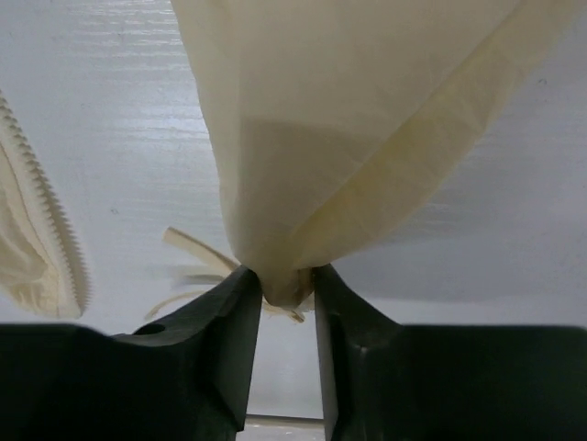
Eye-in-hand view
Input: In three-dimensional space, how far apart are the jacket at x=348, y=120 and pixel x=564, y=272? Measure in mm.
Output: 118 mm
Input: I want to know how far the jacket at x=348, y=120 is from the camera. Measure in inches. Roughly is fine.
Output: 4 in
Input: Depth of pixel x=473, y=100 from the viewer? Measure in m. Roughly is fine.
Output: 0.11 m
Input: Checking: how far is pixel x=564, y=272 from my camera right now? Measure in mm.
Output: 152 mm
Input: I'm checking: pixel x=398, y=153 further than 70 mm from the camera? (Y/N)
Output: Y
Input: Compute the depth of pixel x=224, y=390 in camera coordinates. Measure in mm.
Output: 78 mm
